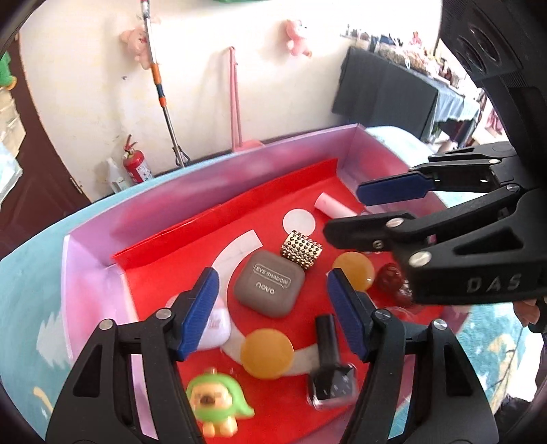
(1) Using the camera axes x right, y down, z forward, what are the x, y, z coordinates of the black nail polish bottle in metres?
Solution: (0.041, 0.114, 0.106)
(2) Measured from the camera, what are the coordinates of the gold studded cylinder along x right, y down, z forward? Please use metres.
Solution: (0.022, 0.025, 0.170)
